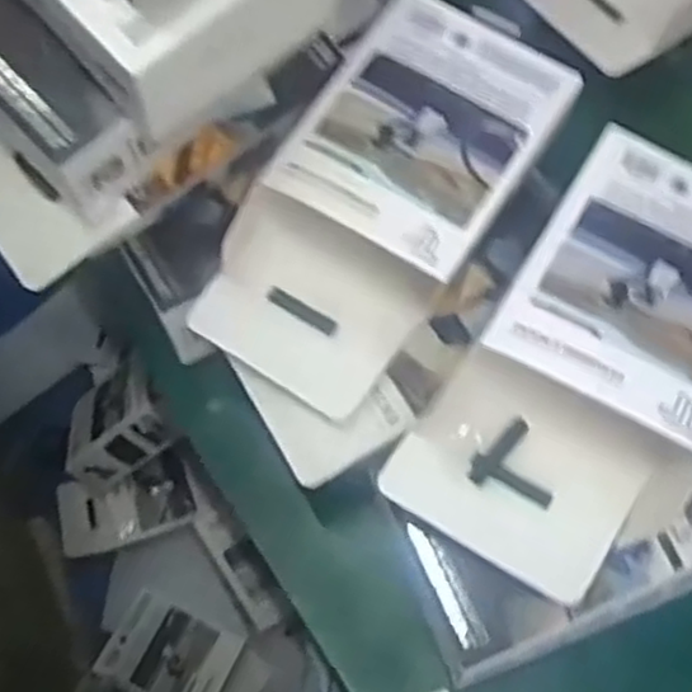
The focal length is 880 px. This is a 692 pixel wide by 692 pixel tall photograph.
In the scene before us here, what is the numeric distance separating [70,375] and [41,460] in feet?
0.60

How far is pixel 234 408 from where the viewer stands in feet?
2.10

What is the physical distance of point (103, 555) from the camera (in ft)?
4.31

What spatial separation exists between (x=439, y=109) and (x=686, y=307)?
0.626 ft

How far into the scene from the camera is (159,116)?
0.47 m

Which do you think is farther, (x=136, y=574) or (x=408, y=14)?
(x=136, y=574)

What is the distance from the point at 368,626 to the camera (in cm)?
61.3

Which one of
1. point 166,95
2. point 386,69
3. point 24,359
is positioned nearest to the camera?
point 166,95

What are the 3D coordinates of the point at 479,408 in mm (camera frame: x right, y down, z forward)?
(79, 37, 523)

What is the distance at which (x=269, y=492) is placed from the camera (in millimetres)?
637

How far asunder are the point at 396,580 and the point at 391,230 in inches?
9.56

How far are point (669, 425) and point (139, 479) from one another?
966 millimetres

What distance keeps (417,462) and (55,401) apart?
1.04 m

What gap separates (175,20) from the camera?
0.43 meters

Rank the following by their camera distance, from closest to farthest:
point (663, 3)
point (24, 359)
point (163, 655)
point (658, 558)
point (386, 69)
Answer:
1. point (658, 558)
2. point (386, 69)
3. point (663, 3)
4. point (163, 655)
5. point (24, 359)

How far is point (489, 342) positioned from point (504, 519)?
10.4cm

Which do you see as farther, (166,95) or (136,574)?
(136,574)

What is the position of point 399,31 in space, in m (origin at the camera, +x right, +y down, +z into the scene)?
(0.035, -0.204, 0.572)

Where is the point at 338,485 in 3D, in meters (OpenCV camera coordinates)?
(-0.005, 0.095, 0.599)

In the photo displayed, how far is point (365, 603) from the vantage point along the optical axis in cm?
61.5

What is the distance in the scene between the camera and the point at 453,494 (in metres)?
0.51

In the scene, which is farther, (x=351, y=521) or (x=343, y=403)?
(x=351, y=521)

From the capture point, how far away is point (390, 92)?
55.4 cm
